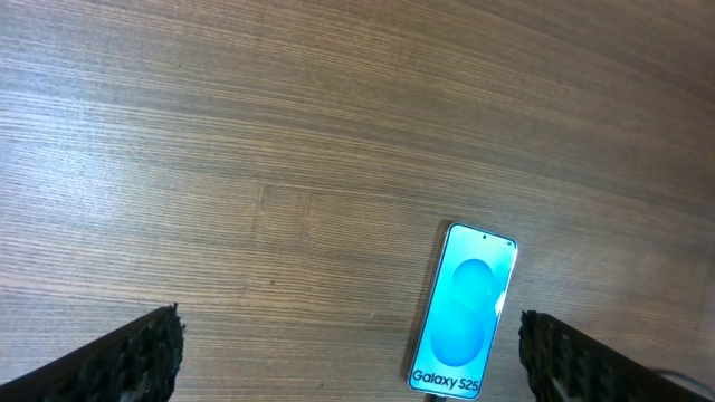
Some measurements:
The left-right offset of the phone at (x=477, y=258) with respect to the end effector is 4.1 in to the right.
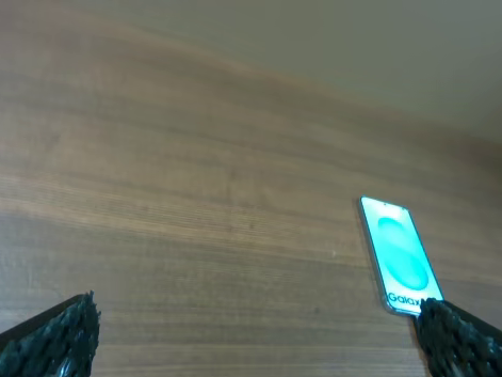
The left-right offset of the phone with respect to the end effector is 5.6 in to the right.
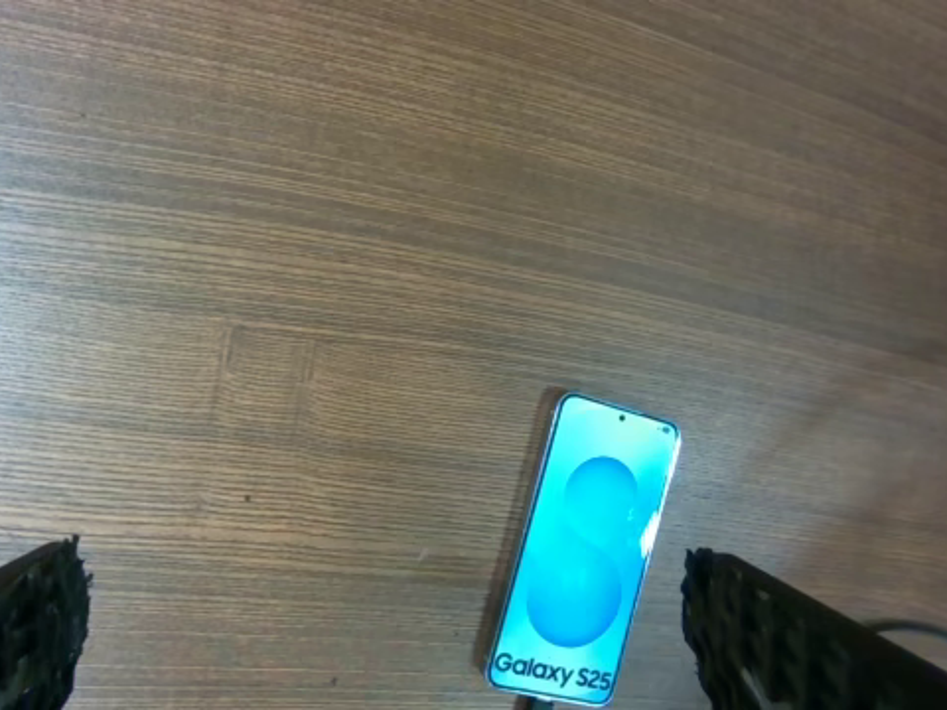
The left-right offset of the phone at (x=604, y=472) with respect to the end effector is 4.0 in to the right.
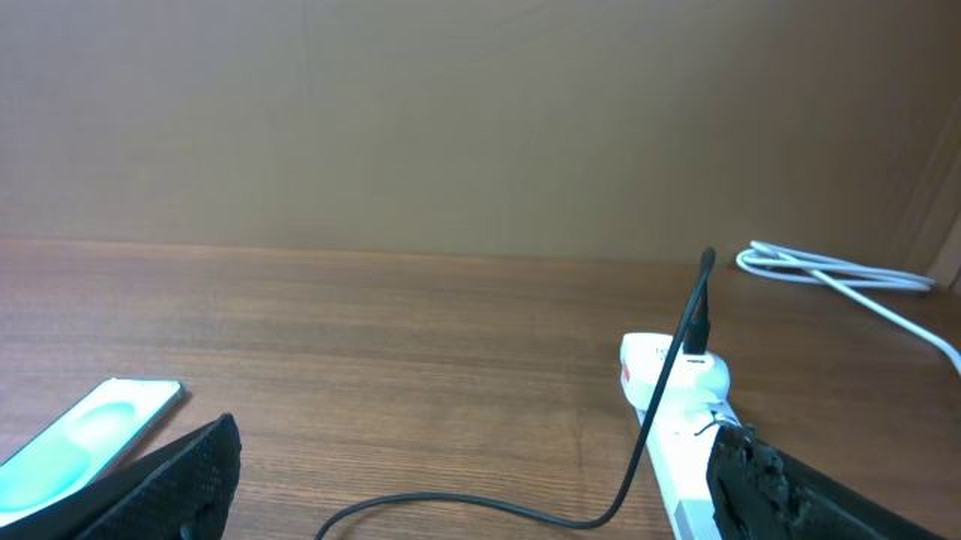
The left-right offset of the phone with respect to the end effector is 10.8 in to the left.
